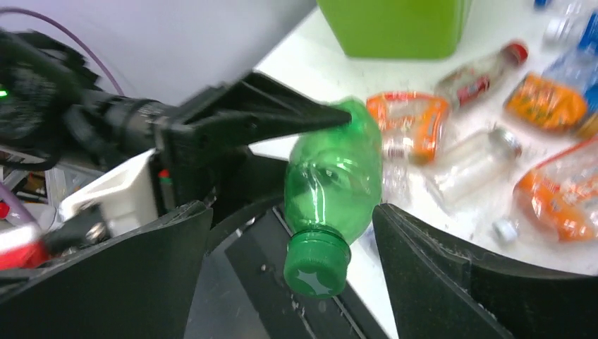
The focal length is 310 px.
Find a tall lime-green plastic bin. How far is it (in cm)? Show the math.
Location: (383, 28)
Edges: (332, 29), (462, 29)
Size in pixels = 462 − 332 = 130 px
Actual size ≈ 23.5 cm
Distance from the camera = focal length × actual size / size in pixels = 310 × 23.5 / 130 = 56.0 cm
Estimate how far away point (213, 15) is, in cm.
69.0
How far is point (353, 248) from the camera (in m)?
0.529
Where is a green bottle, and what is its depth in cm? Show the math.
Location: (333, 183)
Edges: (284, 197), (380, 199)
Size in pixels = √((380 − 284)² + (199 − 197)²) = 96 px
Actual size ≈ 5.7 cm
Distance from the camera = focal length × actual size / size in pixels = 310 × 5.7 / 96 = 18.4 cm
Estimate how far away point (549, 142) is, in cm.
45.9
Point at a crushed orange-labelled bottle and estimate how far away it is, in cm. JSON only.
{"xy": [410, 113], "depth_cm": 50.8}
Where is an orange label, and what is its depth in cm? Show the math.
Location: (542, 102)
Edges: (537, 125), (557, 83)
Size in pixels = √((557 − 537)² + (125 − 83)²) = 47 px
Actual size ≈ 6.2 cm
Distance from the camera = focal length × actual size / size in pixels = 310 × 6.2 / 47 = 40.9 cm
